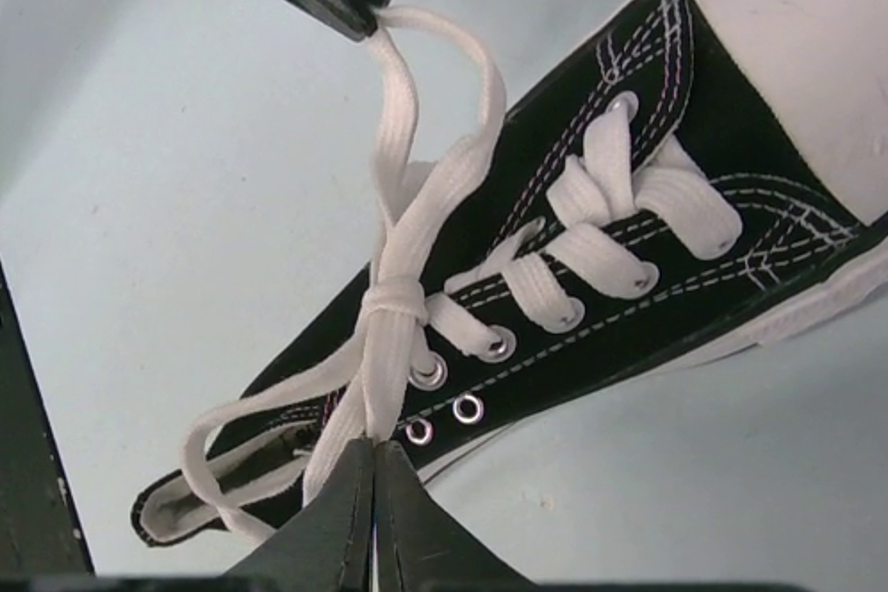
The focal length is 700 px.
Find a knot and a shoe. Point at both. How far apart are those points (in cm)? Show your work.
Knot: pixel (398, 296), depth: about 15.2 cm
Shoe: pixel (719, 173), depth: about 13.9 cm
Difference in the image plane: about 6.8 cm
Depth difference = 15.2 - 13.9 = 1.3 cm
Total distance = sqrt(difference in the image plane^2 + depth difference^2) = sqrt(6.8^2 + 1.3^2) = 6.9 cm
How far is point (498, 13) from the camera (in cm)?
21.8
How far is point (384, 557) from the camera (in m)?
0.088
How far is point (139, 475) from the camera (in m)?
0.333
